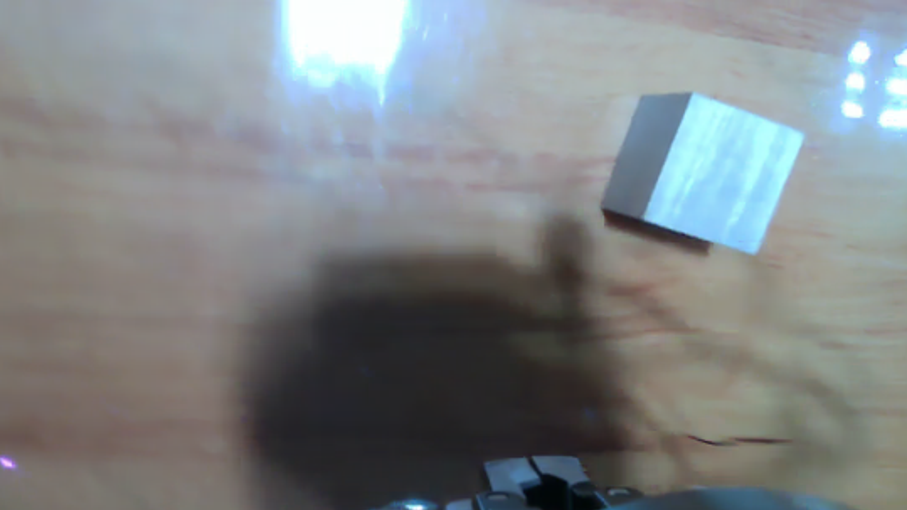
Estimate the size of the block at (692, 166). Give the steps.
Physical size ≈ 8.0 cm
Opposite edges: (625, 142), (780, 198)
Apparent size = √((780 − 625)² + (198 − 142)²) = 165 px
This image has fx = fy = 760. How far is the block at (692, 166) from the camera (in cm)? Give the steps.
Depth = focal length × physical size / apparent size = 760 × 8.0 / 165 = 36.8 cm
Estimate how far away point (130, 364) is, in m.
0.419
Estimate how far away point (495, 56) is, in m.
0.391
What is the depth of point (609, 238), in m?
0.418
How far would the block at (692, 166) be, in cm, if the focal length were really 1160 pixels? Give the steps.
Depth = focal length × physical size / apparent size = 1160 × 8.0 / 165 = 56.2 cm
